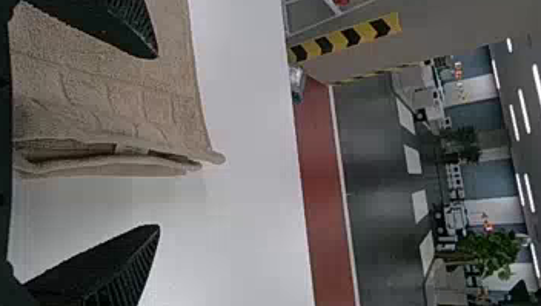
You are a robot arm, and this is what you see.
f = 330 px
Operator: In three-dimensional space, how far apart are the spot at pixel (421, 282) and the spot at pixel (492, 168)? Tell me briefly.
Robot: Around 9.20 meters.
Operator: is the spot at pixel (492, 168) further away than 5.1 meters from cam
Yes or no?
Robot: Yes.
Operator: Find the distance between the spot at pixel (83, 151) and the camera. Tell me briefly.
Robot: The depth is 0.22 meters.
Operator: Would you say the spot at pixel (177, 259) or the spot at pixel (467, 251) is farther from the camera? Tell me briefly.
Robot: Looks like the spot at pixel (467, 251).
